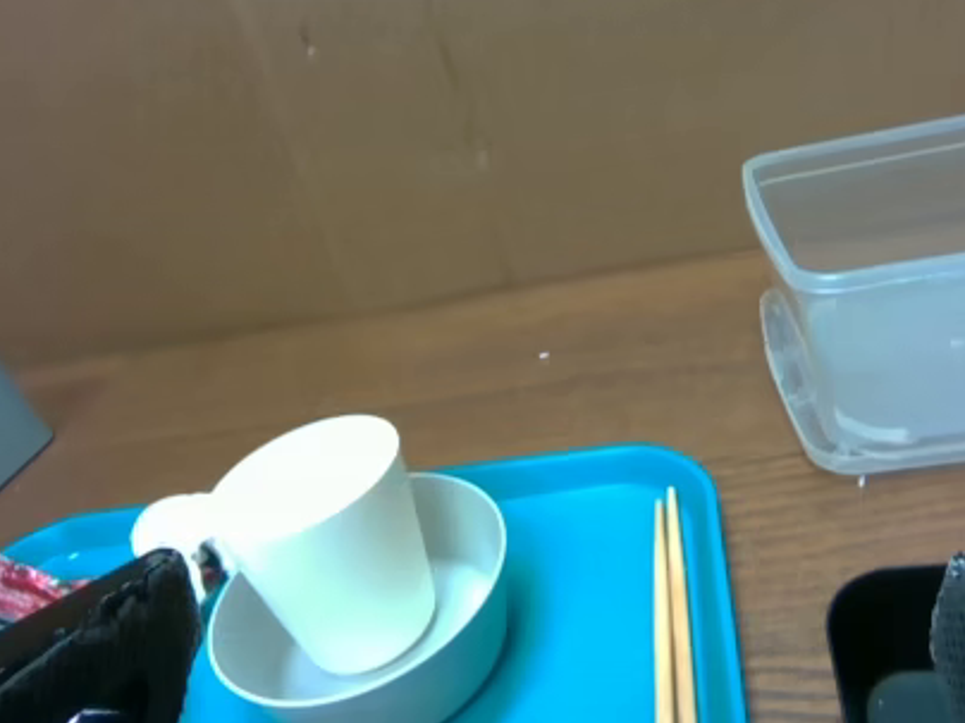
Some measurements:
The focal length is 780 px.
Down or up in the picture: which way must the small white bowl @ 385,705 go to end up at the round white cup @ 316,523?
Options: up | down
=> up
On which side of the gripper does the small white bowl @ 385,705 appear in the picture, right or left?
Options: left | right
=> left
What direction should the gripper shift laterally to get closer to the round white cup?
Options: left | right
=> left
Would the fingertips overshoot the small white bowl @ 385,705 if the gripper advanced 0.2 m?
Options: Yes | No
=> Yes
